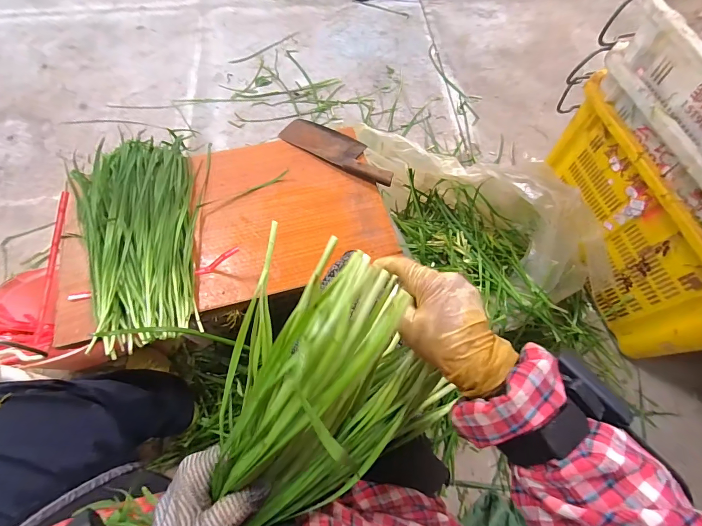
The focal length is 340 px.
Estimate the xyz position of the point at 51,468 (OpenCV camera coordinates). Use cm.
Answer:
(-32.6, 22.4, 37.5)

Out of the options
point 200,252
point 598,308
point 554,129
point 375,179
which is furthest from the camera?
point 554,129

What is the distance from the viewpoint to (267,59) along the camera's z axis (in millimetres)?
1403

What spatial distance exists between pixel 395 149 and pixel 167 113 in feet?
2.904

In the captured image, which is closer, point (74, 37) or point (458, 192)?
point (458, 192)

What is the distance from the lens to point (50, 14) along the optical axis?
1452 mm

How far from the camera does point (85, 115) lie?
1.182m

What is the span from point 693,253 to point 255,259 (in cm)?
85.3

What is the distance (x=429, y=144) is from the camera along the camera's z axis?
1224mm

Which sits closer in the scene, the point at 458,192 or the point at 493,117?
the point at 458,192

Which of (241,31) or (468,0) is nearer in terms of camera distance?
(241,31)

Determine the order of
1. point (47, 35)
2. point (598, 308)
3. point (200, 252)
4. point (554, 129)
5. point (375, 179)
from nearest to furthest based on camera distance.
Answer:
point (200, 252) → point (375, 179) → point (598, 308) → point (554, 129) → point (47, 35)

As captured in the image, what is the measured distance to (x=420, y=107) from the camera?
130.8cm

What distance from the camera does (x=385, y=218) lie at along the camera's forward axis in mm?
691

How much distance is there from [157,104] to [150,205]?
2.684ft

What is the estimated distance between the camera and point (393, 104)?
1319 millimetres

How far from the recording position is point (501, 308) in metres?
0.762

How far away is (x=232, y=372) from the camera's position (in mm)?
262

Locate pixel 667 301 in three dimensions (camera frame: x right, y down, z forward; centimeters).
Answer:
(69.2, 8.4, 75.3)

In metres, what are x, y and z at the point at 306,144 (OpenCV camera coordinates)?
(-0.098, -0.263, 0.765)

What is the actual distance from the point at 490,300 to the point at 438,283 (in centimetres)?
51.6

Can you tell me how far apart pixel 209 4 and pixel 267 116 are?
767 millimetres

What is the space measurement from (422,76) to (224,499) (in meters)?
1.517
